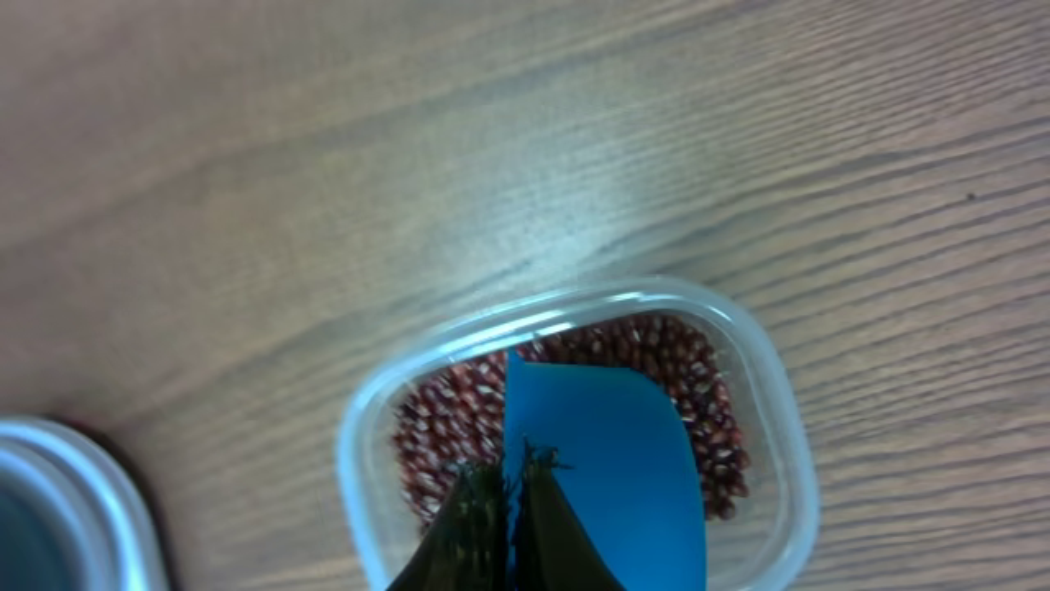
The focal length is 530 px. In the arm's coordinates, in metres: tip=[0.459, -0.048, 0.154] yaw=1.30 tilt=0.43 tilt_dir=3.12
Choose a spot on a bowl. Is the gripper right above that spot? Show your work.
Bowl: pixel (545, 314)
Going straight down, the gripper lands at: (559, 362)
Offset right in the image ≈ -0.002 m
Offset up in the image ≈ 0.026 m
Image right, in the arm's axes = (cos(yaw), sin(yaw)) = (cos(1.30), sin(1.30)) = (0.267, 0.964)
Image up, in the arm's axes = (-sin(yaw), cos(yaw)) = (-0.964, 0.267)
Move = offset right * image right + offset up * image up = -0.002 * (0.267, 0.964) + 0.026 * (-0.964, 0.267) = (-0.026, 0.005) m
Goal = tip + move = (0.459, -0.048) + (-0.026, 0.005) = (0.433, -0.043) m
Distance to move = sqrt((-0.026)^2 + 0.005^2) = 0.026 m
Lined up (within 0.02 m)? 0.026 >= 0.02, so no
